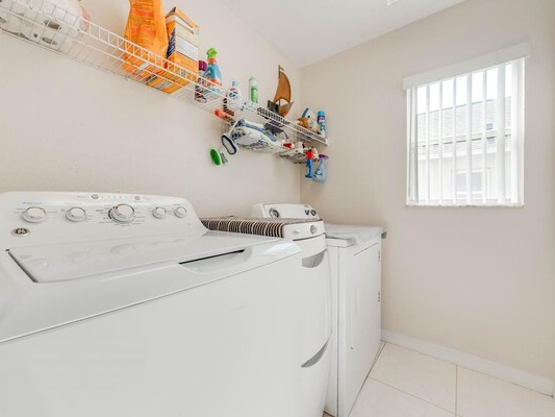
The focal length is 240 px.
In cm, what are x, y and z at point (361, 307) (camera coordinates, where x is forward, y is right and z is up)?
(134, 49, -56)

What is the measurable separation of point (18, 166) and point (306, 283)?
1091 millimetres

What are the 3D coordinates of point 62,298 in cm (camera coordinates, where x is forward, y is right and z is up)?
(37, -31, -13)

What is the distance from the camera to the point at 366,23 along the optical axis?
1.69 meters

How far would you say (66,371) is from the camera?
1.16ft

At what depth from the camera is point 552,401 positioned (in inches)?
46.6

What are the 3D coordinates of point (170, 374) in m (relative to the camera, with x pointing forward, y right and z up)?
(0.46, -0.19, -0.31)

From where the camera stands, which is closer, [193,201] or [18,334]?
[18,334]

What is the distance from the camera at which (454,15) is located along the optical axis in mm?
1501

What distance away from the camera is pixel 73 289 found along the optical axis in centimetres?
39

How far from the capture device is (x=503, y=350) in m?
1.36

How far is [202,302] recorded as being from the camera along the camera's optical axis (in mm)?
520

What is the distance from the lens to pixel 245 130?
4.71 feet

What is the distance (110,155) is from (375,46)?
1.97 m

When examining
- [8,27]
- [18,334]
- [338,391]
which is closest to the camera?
[18,334]

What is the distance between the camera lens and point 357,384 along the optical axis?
131cm

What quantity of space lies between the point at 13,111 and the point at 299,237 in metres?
1.08

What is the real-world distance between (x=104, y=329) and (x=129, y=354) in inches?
2.5

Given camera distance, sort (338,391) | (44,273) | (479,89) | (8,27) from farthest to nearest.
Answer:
1. (479,89)
2. (338,391)
3. (8,27)
4. (44,273)

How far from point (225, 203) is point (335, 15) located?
150 cm

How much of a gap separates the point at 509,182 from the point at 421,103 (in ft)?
2.53

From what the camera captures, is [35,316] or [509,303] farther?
[509,303]

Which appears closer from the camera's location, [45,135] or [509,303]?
[45,135]
